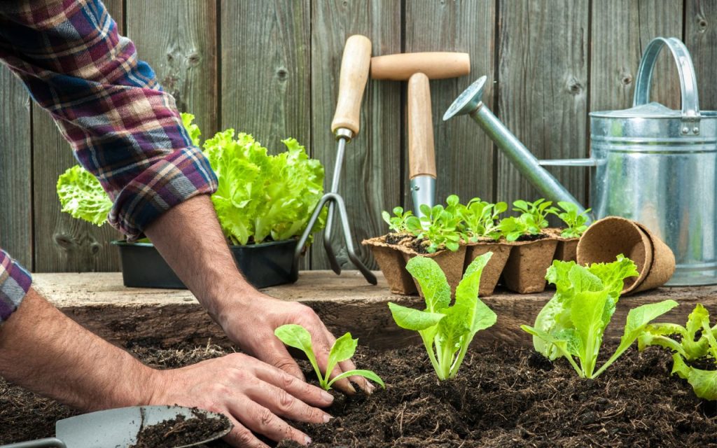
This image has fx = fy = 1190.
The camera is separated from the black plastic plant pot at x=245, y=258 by 4.7 feet.
